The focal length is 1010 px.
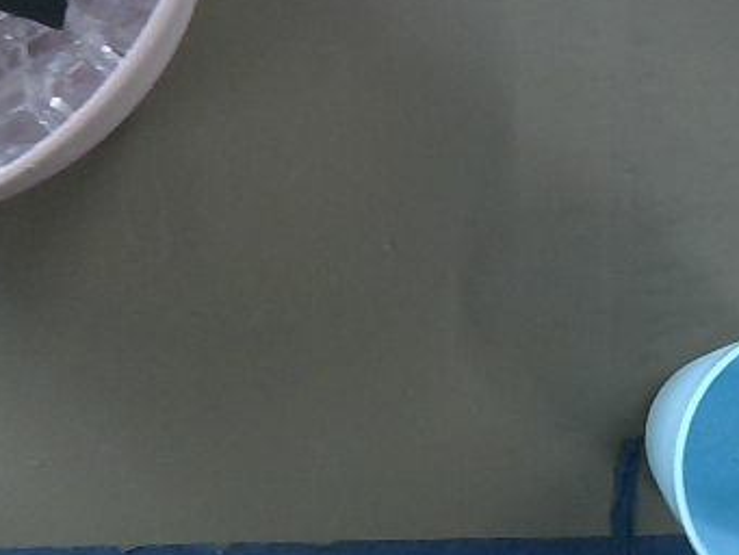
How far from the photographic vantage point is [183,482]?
34.4 centimetres

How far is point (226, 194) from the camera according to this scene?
347mm

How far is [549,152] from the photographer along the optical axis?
34.2 cm

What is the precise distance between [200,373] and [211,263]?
0.122 feet

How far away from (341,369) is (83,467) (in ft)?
0.297

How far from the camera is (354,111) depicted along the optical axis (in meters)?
0.345

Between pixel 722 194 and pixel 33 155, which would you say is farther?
pixel 722 194

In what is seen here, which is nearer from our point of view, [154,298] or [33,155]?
[33,155]

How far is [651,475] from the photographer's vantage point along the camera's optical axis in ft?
1.101

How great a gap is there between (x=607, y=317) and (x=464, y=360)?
51 millimetres

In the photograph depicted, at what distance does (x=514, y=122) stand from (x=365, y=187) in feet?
0.183

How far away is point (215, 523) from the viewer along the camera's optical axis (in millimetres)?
342

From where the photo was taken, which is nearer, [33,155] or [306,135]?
[33,155]

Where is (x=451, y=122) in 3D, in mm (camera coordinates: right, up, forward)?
(28, 53, 344)

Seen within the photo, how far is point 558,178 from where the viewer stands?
341mm

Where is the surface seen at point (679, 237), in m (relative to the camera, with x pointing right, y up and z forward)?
(0.106, 0.014, 0.339)

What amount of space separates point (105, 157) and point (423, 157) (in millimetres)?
107

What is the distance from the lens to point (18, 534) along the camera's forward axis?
0.345 metres

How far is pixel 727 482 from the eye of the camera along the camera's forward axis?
331mm

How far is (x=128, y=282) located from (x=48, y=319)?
2.9 cm

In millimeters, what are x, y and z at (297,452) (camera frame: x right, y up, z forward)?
(-24, -58, 342)
